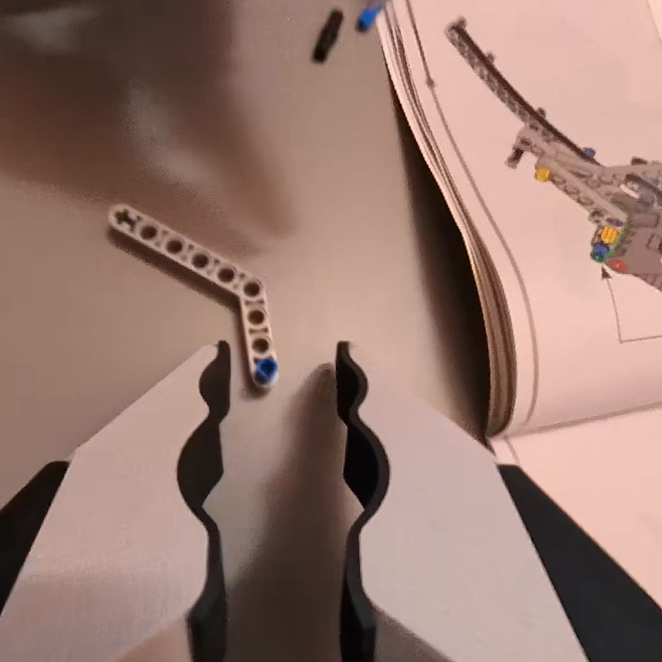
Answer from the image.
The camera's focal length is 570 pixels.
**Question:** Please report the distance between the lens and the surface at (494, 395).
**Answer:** 15.6 cm.

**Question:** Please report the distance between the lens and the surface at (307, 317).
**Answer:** 16.7 cm.

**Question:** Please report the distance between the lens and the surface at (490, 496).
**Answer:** 8.7 cm.

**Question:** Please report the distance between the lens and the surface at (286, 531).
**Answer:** 14.7 cm.

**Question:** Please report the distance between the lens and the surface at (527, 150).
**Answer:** 18.2 cm.

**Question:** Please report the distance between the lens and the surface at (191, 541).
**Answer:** 7.4 cm.

